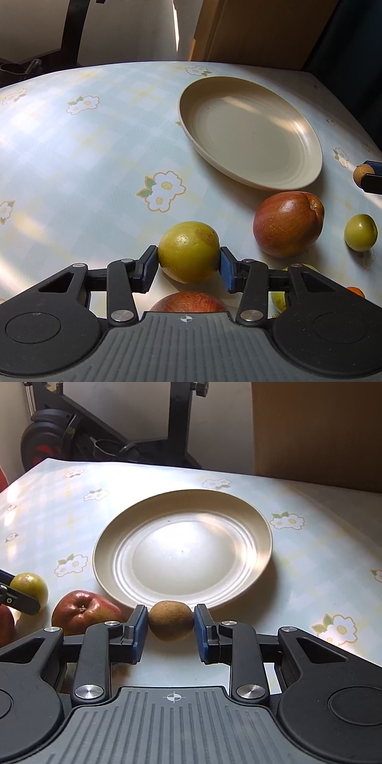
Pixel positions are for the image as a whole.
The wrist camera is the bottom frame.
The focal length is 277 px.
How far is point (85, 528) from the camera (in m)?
0.385
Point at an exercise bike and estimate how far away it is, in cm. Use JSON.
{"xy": [93, 419], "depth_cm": 87.4}
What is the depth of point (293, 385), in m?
0.324
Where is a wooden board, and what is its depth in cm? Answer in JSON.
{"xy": [342, 389], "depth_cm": 29.2}
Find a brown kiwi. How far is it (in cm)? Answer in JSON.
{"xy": [171, 620], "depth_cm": 12.8}
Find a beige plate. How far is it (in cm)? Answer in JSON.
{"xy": [183, 547], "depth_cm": 31.8}
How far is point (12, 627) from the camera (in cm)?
25.1
